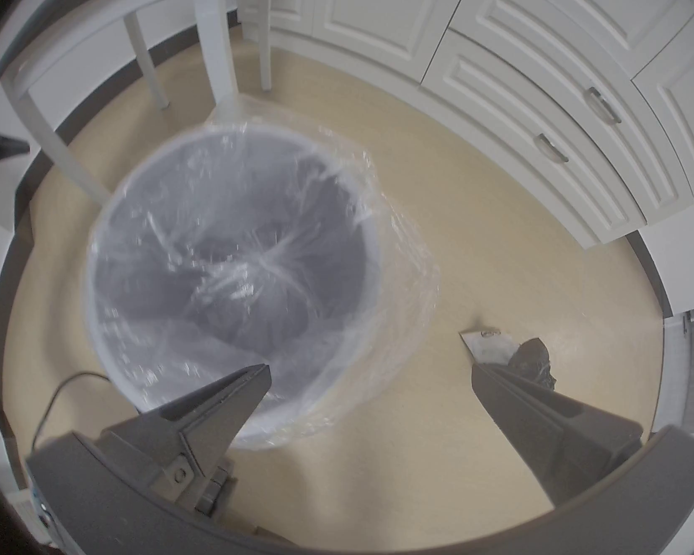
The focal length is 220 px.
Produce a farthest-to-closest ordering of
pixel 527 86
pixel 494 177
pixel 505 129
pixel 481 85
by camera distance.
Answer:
pixel 494 177 → pixel 505 129 → pixel 481 85 → pixel 527 86

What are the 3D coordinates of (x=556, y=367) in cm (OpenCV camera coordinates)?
(53.7, 25.0, 39.4)

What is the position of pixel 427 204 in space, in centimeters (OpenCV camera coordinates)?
(17.9, -16.3, 44.8)

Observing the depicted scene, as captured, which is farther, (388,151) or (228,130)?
(388,151)

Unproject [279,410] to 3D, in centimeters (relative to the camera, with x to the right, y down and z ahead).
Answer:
(-4.2, 8.2, 12.2)

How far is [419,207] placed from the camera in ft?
1.453

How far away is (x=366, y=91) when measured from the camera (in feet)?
1.726

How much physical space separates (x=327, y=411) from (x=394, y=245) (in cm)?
31.9

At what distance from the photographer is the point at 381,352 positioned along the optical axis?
364 mm

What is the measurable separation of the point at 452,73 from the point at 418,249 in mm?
478

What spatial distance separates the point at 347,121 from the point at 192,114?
43.2 centimetres

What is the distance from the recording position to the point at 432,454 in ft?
1.065

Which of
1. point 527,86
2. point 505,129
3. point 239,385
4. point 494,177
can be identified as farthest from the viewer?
point 494,177

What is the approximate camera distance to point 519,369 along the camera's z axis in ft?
0.848

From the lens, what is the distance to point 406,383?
35.6 centimetres

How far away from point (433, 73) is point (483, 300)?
597mm

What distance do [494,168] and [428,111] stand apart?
0.872 ft

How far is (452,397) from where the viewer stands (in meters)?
0.356

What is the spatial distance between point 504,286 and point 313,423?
47.9 centimetres

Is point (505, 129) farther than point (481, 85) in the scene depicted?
Yes

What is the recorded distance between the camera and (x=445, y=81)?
1.325ft

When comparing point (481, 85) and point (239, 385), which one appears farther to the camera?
point (481, 85)

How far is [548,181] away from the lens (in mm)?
445
